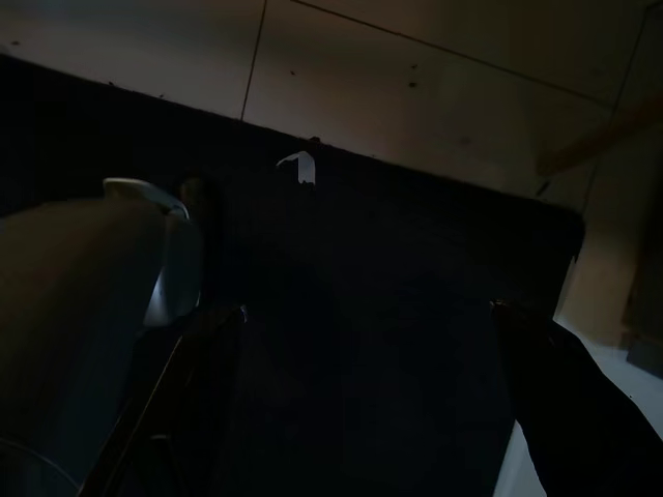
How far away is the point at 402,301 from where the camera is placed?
0.642 metres

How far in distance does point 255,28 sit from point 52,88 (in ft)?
0.932

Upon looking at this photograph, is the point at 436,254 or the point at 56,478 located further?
the point at 436,254

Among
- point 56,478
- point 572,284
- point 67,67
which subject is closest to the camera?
point 56,478

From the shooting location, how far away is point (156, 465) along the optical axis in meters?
0.066

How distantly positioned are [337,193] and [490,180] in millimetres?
231

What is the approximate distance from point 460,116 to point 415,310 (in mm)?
296

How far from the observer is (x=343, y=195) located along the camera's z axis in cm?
61.2

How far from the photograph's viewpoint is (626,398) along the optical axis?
7.4cm

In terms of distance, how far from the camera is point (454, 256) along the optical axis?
25.18 inches

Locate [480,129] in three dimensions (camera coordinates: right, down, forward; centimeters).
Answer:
(21.8, -16.7, 61.6)

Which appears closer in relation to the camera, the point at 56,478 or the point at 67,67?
the point at 56,478

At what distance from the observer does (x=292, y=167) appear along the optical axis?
60.0 centimetres

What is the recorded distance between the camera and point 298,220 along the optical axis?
0.611m

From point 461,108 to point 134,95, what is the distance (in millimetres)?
460

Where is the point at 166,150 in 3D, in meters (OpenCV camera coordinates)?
(-0.231, -0.130, 0.584)

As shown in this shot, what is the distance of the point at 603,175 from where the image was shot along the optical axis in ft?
2.107

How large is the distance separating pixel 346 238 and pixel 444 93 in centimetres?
25.3

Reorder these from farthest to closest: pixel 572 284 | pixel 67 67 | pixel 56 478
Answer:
pixel 572 284
pixel 67 67
pixel 56 478

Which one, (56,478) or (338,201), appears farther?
(338,201)

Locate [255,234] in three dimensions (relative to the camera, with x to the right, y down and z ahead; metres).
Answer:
(-0.111, -0.013, 0.608)

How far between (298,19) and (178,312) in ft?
1.519

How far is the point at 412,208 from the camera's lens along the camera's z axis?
24.55 inches
